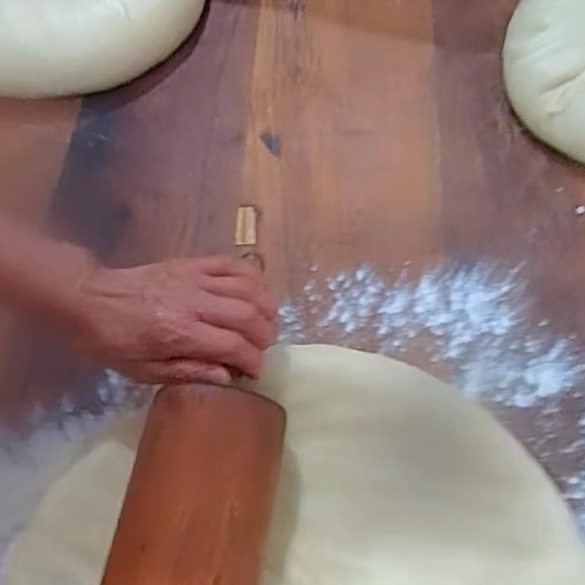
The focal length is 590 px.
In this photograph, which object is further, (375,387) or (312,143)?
(312,143)

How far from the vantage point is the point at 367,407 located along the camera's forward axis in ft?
1.216

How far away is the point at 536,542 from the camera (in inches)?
12.60

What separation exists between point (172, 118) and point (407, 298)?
275 millimetres

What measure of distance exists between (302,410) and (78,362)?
0.177 m

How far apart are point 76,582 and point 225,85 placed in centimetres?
41.7

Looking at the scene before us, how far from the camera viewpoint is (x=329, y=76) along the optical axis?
1.806 feet

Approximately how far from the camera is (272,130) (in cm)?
52.8

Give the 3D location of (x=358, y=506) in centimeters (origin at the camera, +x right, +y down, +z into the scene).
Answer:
(4.1, 13.0, 35.3)

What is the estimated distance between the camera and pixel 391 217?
0.467 m

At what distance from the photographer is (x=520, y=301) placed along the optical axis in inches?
16.34

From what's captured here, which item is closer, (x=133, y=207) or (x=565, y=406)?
(x=565, y=406)

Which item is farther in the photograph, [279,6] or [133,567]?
[279,6]

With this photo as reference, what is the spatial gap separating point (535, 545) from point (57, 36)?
1.820 ft

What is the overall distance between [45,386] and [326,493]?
22.3 cm

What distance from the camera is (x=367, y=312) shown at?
43.1 centimetres

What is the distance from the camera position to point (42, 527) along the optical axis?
14.95 inches

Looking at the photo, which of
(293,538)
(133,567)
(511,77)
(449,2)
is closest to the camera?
(133,567)

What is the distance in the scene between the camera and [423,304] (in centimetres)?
42.5

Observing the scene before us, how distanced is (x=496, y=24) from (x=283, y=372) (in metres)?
0.395

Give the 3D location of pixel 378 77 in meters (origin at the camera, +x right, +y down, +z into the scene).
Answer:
(0.081, -0.199, 0.538)

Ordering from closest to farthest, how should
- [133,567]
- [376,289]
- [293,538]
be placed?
1. [133,567]
2. [293,538]
3. [376,289]

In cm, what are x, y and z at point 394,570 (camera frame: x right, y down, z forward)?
(6.0, 16.1, 33.4)
